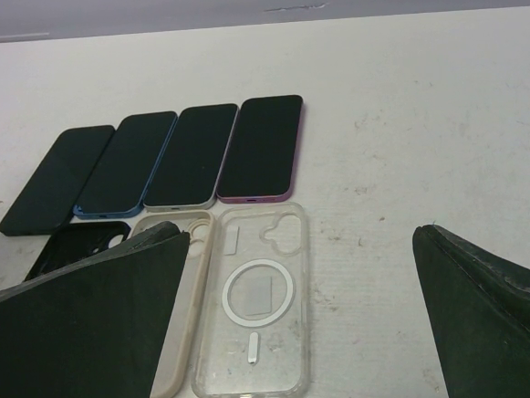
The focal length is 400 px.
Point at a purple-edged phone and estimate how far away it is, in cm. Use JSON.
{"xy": [261, 147], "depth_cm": 39.7}
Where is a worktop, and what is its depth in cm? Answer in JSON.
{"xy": [487, 128], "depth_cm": 38.4}
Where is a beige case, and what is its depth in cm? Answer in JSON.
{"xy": [196, 310], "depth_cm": 29.2}
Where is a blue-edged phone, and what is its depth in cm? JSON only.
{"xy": [125, 163], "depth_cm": 41.0}
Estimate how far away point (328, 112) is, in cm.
43.4
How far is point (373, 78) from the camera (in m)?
0.465
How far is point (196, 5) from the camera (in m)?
0.639
